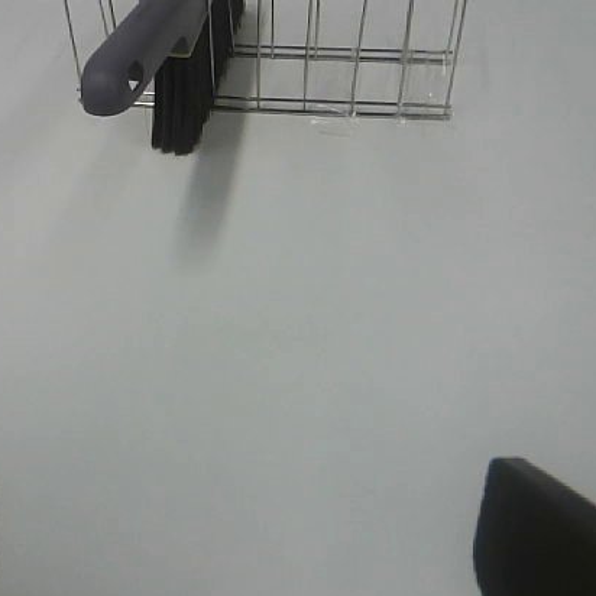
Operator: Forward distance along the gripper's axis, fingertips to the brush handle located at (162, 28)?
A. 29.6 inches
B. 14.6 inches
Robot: B.
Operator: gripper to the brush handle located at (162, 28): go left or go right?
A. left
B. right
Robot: A.
